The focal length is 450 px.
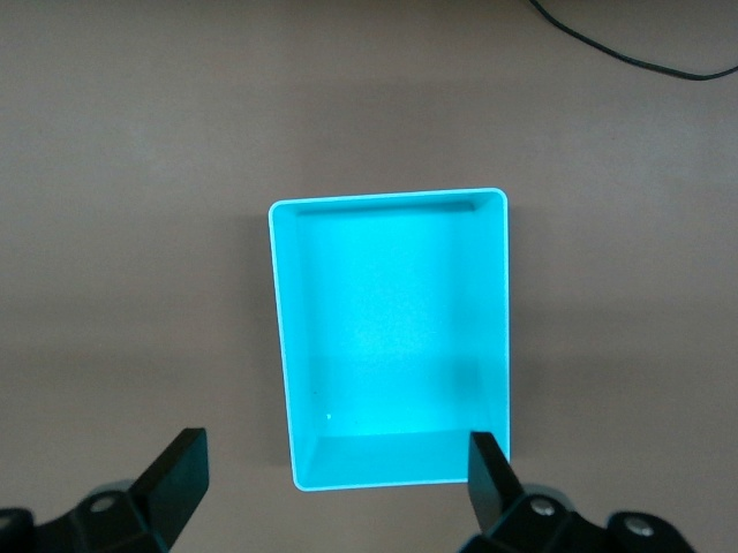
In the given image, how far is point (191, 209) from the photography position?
55.1cm

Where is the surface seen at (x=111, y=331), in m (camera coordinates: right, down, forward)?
(-0.337, 0.069, 0.573)

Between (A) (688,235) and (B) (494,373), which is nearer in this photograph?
(B) (494,373)

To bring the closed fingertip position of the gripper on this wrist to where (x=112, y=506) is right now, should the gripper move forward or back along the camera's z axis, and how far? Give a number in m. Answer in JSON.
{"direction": "back", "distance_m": 0.058}

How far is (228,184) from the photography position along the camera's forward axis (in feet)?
1.79

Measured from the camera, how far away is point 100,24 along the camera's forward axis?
520mm

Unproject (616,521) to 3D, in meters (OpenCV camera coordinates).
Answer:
(0.055, 0.054, 0.099)

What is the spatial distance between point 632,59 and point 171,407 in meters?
0.72

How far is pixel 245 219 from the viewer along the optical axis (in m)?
0.55

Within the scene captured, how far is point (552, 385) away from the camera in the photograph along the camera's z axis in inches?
22.92

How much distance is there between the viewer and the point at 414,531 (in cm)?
61.2

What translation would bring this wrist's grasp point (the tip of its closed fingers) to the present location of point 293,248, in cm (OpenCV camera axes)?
(-8.2, -9.5, 36.5)

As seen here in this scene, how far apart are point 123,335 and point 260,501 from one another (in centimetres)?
28.8

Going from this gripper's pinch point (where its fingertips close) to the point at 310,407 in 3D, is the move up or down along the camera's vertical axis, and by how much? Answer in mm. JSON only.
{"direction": "down", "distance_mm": 105}

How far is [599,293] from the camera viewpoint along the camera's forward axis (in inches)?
22.23

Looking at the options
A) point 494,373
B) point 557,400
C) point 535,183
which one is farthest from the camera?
point 557,400

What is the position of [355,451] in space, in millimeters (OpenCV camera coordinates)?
(-20, 214, 550)

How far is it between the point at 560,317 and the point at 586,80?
29.0cm

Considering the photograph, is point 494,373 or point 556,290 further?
point 556,290

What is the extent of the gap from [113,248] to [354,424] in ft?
1.25

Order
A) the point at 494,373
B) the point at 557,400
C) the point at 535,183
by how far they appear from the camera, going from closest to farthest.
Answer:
1. the point at 494,373
2. the point at 535,183
3. the point at 557,400

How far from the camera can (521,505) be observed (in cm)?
10.7

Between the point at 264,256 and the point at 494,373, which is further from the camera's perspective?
the point at 264,256

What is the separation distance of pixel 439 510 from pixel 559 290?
339mm

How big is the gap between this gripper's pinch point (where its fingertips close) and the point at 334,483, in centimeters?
37.0

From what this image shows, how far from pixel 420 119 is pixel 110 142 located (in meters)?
0.38

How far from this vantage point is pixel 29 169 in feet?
1.78
